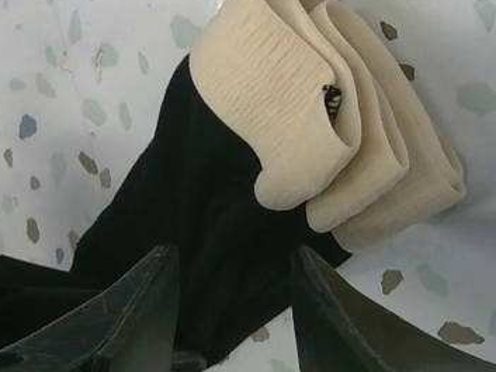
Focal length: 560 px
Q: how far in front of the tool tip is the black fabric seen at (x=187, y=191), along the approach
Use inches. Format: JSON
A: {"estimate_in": 1.5}
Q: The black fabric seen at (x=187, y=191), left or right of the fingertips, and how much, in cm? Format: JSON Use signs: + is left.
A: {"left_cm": 1.5}
